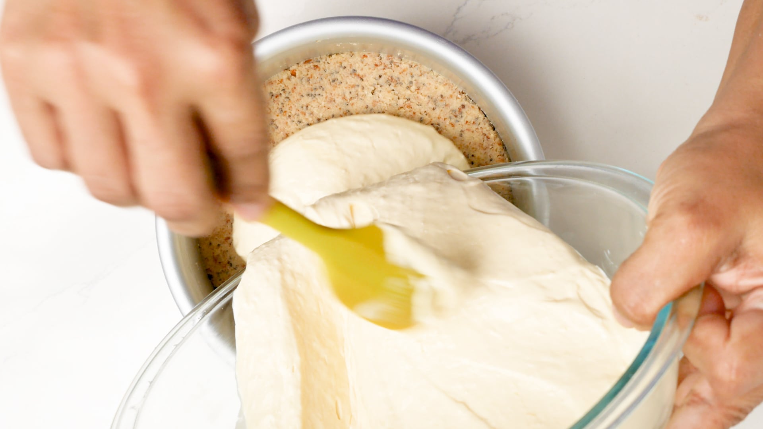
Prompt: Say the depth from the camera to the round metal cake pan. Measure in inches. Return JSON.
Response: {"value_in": 13.1}

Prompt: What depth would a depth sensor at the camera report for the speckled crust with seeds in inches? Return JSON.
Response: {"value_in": 13.9}

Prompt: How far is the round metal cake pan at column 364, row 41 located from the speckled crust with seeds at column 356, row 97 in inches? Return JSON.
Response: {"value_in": 1.3}

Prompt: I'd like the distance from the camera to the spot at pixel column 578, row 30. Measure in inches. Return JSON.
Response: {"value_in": 15.6}

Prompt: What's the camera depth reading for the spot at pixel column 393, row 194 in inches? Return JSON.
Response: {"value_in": 10.5}

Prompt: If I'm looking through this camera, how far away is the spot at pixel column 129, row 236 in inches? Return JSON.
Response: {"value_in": 15.8}

